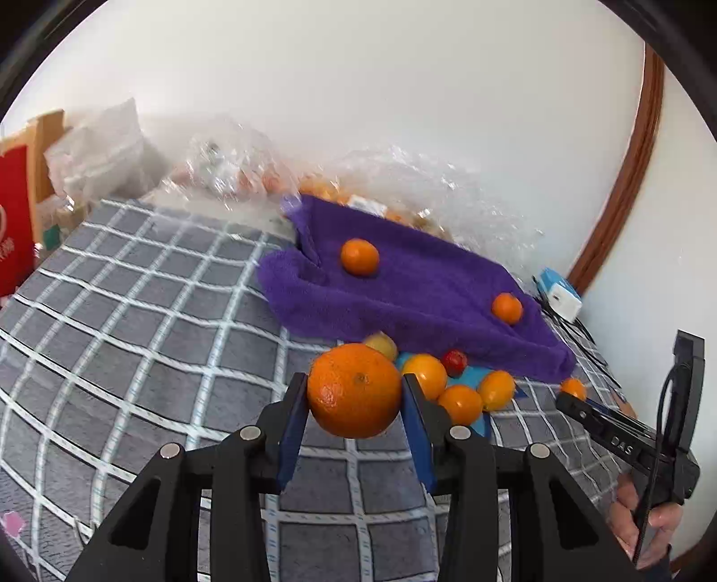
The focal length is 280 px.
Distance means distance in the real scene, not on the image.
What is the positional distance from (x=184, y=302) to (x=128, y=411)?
0.09m

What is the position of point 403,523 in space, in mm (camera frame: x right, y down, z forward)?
(26, 110, 110)

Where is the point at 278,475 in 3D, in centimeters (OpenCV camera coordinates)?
(-2.1, 4.6, 6.5)

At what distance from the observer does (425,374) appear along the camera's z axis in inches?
6.90

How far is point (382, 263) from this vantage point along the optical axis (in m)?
0.32

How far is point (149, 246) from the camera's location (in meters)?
0.20

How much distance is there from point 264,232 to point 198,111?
36.5 cm

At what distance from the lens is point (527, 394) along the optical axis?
23.5 centimetres

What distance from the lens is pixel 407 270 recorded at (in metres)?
0.33

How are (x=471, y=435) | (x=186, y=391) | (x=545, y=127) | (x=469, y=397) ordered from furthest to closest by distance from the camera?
(x=545, y=127)
(x=469, y=397)
(x=186, y=391)
(x=471, y=435)

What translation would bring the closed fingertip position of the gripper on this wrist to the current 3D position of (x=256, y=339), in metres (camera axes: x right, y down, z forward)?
(-0.065, -0.015, 0.046)

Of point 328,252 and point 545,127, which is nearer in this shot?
point 328,252

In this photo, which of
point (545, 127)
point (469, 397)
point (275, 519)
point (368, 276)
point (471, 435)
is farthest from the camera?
point (545, 127)

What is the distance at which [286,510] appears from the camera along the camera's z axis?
0.328 feet

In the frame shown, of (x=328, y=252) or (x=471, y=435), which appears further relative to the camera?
(x=328, y=252)

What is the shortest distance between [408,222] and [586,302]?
596 mm

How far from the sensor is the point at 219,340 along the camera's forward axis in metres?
0.16

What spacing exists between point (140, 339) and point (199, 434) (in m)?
0.08

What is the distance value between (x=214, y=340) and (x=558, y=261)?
796 mm

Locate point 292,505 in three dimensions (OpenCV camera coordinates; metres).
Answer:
(-0.029, 0.091, 0.103)

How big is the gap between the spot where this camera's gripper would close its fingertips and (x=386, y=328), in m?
0.08

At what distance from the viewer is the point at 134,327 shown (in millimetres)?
140

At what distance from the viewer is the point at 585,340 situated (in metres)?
0.44

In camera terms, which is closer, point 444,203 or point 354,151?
point 354,151

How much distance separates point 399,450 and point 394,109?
1.688 ft

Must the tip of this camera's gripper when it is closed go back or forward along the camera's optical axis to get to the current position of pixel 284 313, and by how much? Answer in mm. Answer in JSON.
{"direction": "forward", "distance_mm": 58}

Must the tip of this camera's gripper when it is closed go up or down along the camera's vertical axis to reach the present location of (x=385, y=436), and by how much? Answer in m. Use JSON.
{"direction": "down", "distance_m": 0.041}
